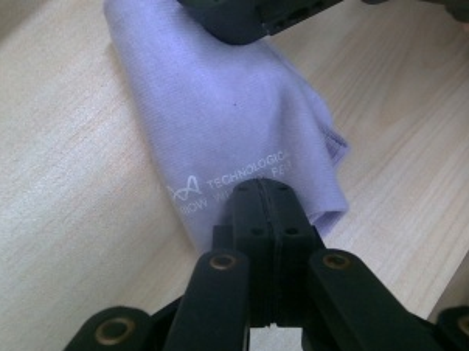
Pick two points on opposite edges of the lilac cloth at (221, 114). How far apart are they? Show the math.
True size ~ 4.6 cm
Edge pixels: (149, 140), (306, 85)
Size in pixels = sqrt((306 - 149)**2 + (140 - 85)**2) = 166 px
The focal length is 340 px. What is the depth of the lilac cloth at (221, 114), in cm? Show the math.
Distance from the camera = focal length * true size / size in pixels = 340 * 4.6 / 166 = 9.4 cm
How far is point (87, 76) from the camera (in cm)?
11.0
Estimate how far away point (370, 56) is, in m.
0.143
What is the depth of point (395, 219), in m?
0.141
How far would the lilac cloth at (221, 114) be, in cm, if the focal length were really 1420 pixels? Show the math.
Distance from the camera = focal length * true size / size in pixels = 1420 * 4.6 / 166 = 39.3 cm
